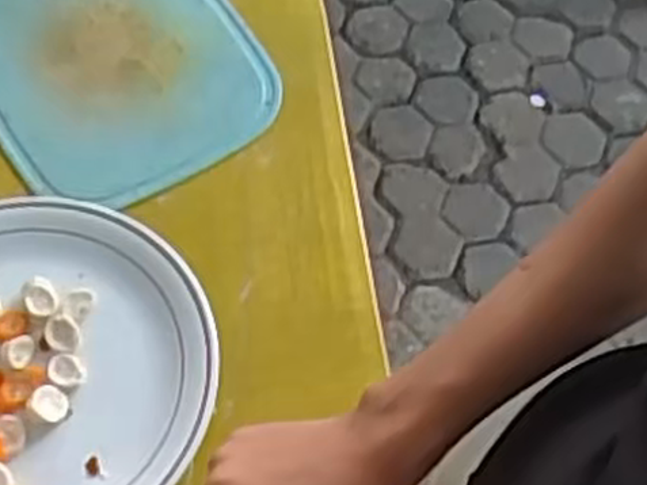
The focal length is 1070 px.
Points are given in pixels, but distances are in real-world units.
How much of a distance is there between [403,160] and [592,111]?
342 mm

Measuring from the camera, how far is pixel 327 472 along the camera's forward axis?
0.446 metres

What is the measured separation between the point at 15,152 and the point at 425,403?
0.373 m

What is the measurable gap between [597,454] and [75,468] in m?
0.296

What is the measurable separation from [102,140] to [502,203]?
3.470 feet

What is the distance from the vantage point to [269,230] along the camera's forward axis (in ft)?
2.197

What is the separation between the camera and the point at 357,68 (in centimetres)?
180.7

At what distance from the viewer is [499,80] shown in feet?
5.973

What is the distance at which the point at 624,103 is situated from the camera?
1.779 metres

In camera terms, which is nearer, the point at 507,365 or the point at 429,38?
the point at 507,365

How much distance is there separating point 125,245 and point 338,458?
254mm

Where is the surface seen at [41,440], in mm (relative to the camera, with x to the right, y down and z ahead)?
(-157, 110, 587)

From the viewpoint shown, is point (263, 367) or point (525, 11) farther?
point (525, 11)

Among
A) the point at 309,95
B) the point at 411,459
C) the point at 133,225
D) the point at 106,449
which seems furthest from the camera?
the point at 309,95

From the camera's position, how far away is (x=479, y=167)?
1.704 meters

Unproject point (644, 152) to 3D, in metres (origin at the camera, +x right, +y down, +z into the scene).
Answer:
(0.136, -0.038, 0.459)

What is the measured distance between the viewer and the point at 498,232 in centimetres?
165.1

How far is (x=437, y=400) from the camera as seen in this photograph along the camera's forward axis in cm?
45.1

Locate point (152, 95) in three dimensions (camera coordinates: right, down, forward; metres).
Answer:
(-0.118, -0.101, 0.730)

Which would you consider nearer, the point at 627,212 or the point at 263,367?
the point at 627,212

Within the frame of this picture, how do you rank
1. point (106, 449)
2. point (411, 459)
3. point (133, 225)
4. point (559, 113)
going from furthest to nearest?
point (559, 113) → point (133, 225) → point (106, 449) → point (411, 459)

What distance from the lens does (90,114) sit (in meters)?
0.720

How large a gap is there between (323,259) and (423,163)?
1.051 metres
